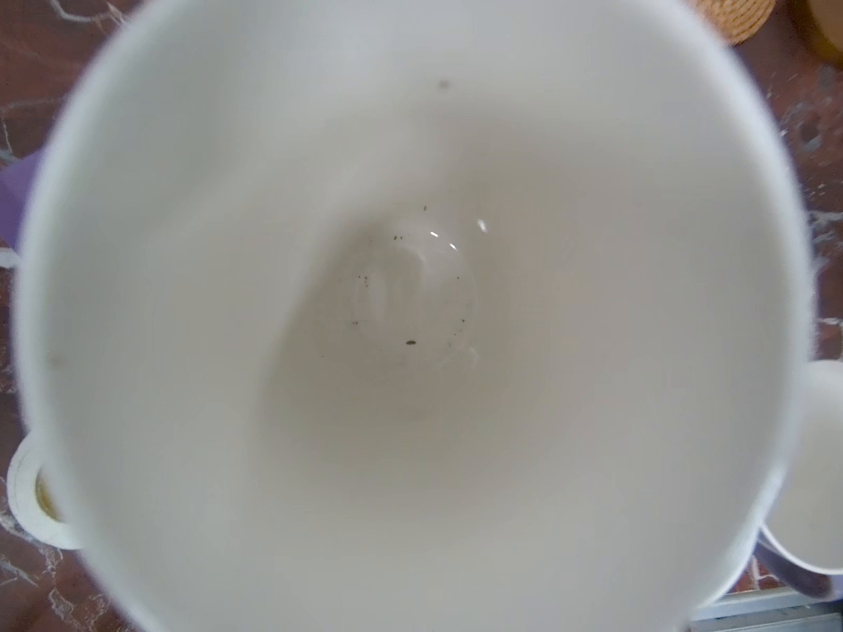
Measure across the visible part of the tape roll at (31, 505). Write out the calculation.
Actual size ≈ 5.2 cm
Opposite edges: (14, 455), (54, 546)
Size in pixels = √((54 - 14)² + (546 - 455)²) = 99 px
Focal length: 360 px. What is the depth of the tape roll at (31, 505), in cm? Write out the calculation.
Distance from the camera = focal length × actual size / size in pixels = 360 × 5.2 / 99 = 18.9 cm
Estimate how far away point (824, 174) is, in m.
0.267
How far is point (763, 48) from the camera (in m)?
0.266
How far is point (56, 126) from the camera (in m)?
0.217
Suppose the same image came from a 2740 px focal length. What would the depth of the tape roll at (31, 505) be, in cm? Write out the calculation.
Distance from the camera = focal length × actual size / size in pixels = 2740 × 5.2 / 99 = 143.9 cm
